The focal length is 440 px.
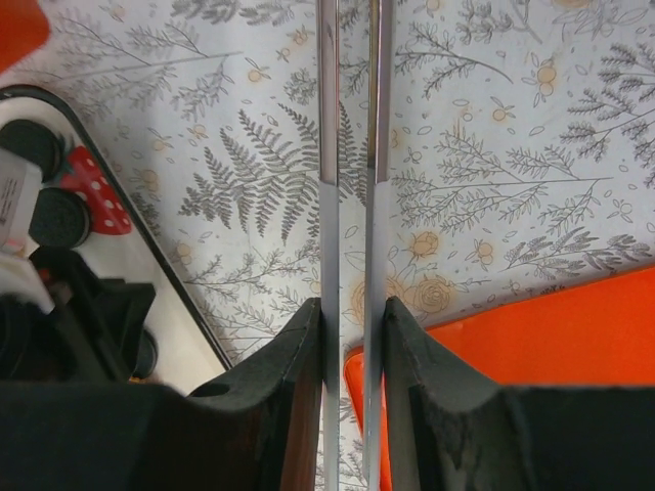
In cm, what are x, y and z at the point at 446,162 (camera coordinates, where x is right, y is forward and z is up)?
(8.7, 31.6, 6.0)

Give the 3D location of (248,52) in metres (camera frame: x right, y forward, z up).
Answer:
(-0.056, 0.319, 0.137)

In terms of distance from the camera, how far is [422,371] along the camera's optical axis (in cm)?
8.2

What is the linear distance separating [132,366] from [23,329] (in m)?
0.101

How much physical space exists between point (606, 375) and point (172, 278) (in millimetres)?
340

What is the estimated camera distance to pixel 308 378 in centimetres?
8.5

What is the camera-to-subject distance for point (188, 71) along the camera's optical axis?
32.5 cm

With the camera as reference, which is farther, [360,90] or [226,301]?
[226,301]

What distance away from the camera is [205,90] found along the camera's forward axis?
326 mm

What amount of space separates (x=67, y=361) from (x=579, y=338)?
33.3cm

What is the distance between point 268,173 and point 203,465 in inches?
11.80

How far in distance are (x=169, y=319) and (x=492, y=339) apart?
0.248m

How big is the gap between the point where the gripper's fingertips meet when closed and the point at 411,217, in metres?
0.187

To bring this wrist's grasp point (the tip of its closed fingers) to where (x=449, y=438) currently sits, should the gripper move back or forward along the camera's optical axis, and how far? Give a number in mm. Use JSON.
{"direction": "back", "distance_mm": 103}

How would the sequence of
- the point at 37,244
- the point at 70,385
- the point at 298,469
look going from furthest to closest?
the point at 37,244 → the point at 298,469 → the point at 70,385

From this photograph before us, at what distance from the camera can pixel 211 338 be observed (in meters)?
0.346

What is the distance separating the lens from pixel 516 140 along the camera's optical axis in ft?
1.018

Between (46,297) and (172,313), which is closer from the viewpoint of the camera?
(46,297)

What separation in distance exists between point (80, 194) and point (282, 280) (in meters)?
0.165

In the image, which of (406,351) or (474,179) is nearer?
(406,351)

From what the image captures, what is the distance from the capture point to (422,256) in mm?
327

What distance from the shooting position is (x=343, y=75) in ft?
1.035

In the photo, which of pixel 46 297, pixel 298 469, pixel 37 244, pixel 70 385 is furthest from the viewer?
pixel 37 244

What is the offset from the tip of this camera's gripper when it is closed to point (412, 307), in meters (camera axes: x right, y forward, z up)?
(0.056, 0.184, -0.027)

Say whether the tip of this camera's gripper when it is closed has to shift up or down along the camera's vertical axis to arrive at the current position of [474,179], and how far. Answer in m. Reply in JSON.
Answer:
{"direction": "up", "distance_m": 0.068}

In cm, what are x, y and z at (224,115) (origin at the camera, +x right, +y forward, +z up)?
(-7.4, 32.7, 9.5)

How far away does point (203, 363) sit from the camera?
350 millimetres
